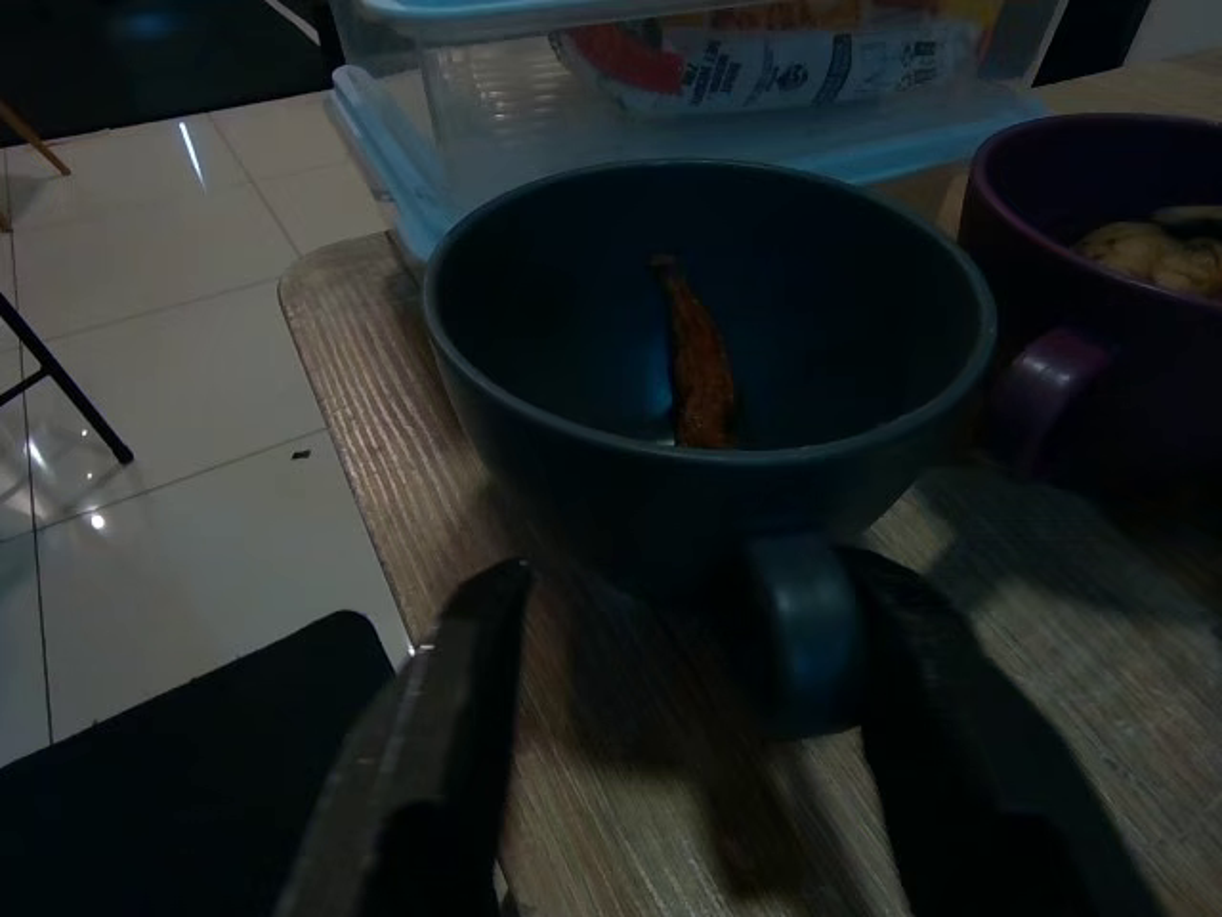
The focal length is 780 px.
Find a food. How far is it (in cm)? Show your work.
Location: (701, 381)
Opposite edges: (672, 355), (723, 347)
Size in pixels = √((723 − 672)² + (355 − 347)²) = 52 px
True size ≈ 1.2 cm
Depth = focal length × true size / size in pixels = 780 × 1.2 / 52 = 18.0 cm
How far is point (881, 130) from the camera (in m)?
0.224
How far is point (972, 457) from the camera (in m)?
0.203
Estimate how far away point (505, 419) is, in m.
0.111
